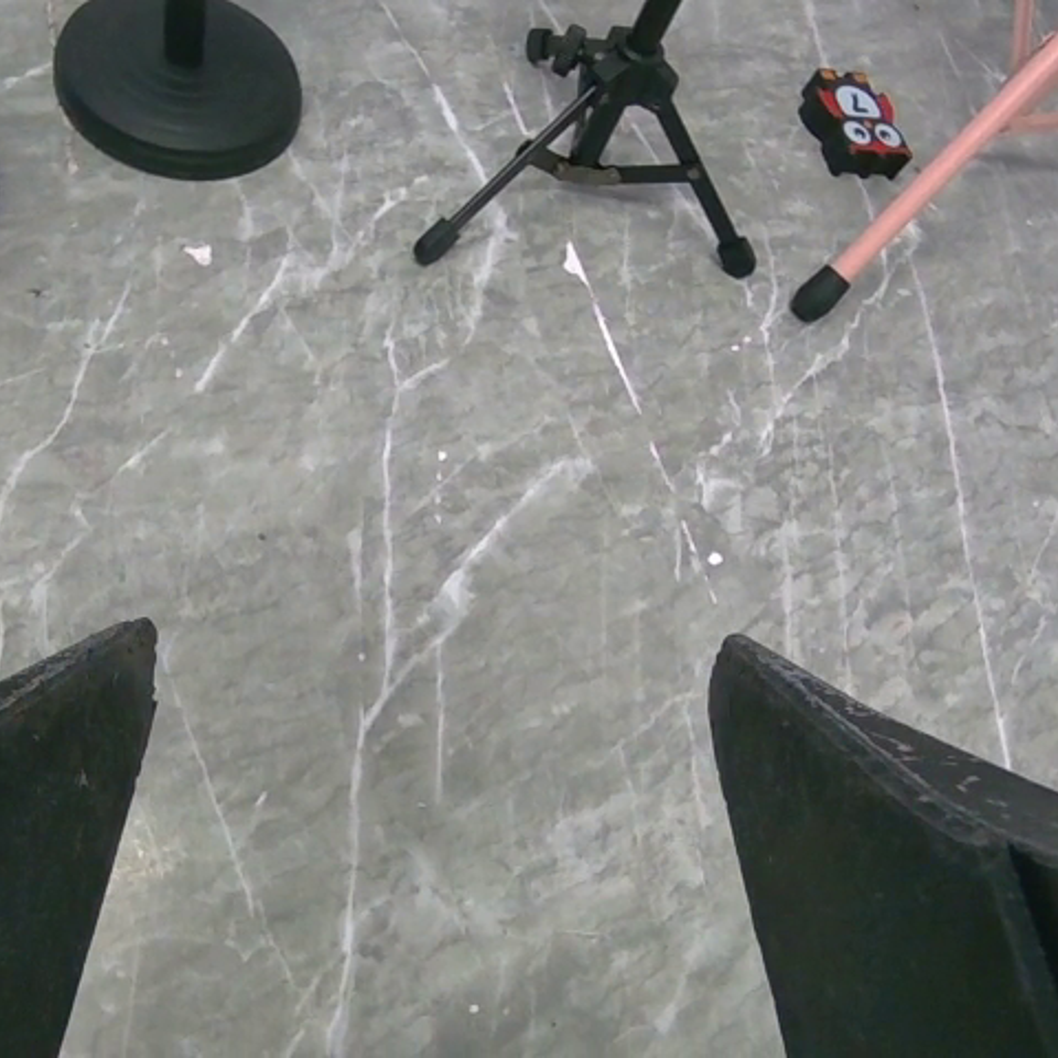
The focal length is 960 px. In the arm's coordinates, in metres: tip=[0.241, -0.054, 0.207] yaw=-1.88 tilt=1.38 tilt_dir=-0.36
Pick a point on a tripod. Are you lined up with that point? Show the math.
Tripod: pixel (631, 78)
Going straight down, the gripper lands at: (287, 849)
Offset right in the image: about 0.107 m
Offset up in the image: about 0.318 m
Image right, in the arm's axes = (cos(yaw), sin(yaw)) = (cos(-1.88), sin(-1.88)) = (-0.304, -0.953)
Image up, in the arm's axes = (-sin(yaw), cos(yaw)) = (0.953, -0.304)
Move = offset right * image right + offset up * image up = 0.107 * (-0.304, -0.953) + 0.318 * (0.953, -0.304) = (0.271, -0.199) m
Goal = tip + move = (0.241, -0.054) + (0.271, -0.199) = (0.512, -0.253) m
Distance to move = sqrt(0.271^2 + (-0.199)^2) = 0.336 m
Lined up (within 0.02 m)? 0.336 >= 0.02, so no
